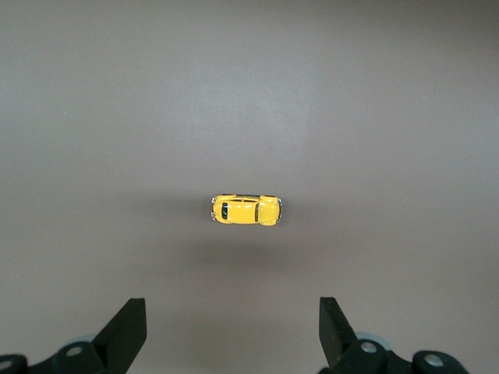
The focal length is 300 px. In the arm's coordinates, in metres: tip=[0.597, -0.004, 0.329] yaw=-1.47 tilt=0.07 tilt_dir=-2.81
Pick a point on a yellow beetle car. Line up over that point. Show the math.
Yellow beetle car: at (246, 209)
Going straight down, the gripper lands at: (241, 202)
Gap right in the picture: about 0.007 m
Gap up in the picture: about -0.011 m
Picture right, in the arm's axes = (cos(yaw), sin(yaw)) = (cos(-1.47), sin(-1.47)) = (0.101, -0.995)
Picture up, in the arm's axes = (-sin(yaw), cos(yaw)) = (0.995, 0.101)
Move = gap right * picture right + gap up * picture up = 0.007 * (0.101, -0.995) + (-0.011) * (0.995, 0.101) = (-0.010, -0.008) m
New position = tip + move = (0.597, -0.004) + (-0.010, -0.008) = (0.587, -0.012) m
Length of the move = sqrt((-0.010)^2 + (-0.008)^2) = 0.013 m
Lined up to begin with (within 0.02 m)? 0.013 < 0.02, so yes
